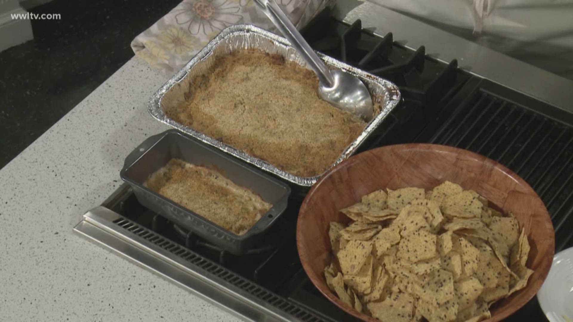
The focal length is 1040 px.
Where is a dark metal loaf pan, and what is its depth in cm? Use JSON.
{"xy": [206, 158], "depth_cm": 138.6}
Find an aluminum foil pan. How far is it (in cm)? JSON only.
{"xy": [272, 47], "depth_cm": 158.7}
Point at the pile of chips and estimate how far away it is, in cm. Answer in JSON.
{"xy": [426, 255], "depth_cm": 120.1}
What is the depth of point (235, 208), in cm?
135.2
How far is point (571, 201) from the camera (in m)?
1.362
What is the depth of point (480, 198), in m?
1.291
